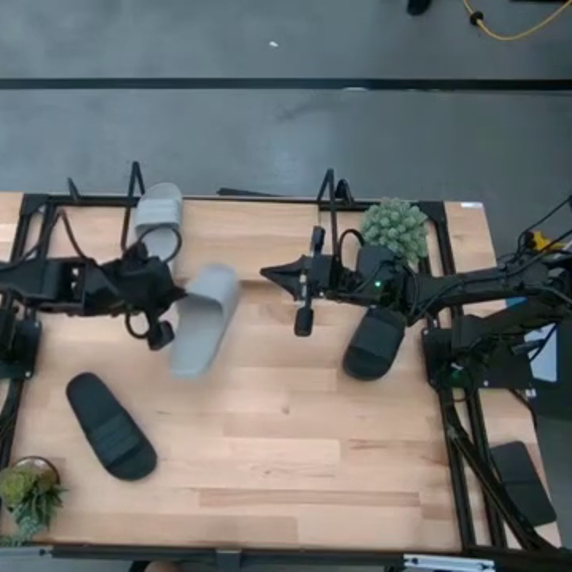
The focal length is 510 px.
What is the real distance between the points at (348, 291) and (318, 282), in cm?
7.6
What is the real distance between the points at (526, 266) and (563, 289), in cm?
7.6
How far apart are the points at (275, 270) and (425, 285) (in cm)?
24.3
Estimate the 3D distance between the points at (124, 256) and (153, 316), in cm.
12.3
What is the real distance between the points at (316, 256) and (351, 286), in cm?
8.5
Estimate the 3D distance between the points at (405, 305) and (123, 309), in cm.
45.0
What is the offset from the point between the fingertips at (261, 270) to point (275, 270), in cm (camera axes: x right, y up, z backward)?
2.4, 0.0, 0.9
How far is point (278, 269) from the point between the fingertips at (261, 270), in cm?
3.2
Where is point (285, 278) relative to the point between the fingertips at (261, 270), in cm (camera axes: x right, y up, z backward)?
3.9, -1.4, 2.1
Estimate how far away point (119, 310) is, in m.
0.798
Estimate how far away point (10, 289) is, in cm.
71.9
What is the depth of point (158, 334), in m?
0.809
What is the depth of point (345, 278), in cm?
84.0
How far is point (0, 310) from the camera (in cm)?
91.3
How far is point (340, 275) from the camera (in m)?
0.843
